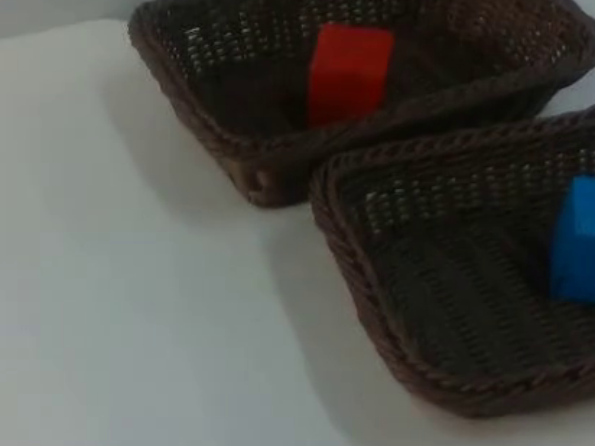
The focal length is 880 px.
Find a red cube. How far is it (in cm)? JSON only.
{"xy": [348, 71], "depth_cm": 56.8}
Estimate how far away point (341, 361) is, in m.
0.50
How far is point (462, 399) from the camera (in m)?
0.41
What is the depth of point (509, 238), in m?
0.54
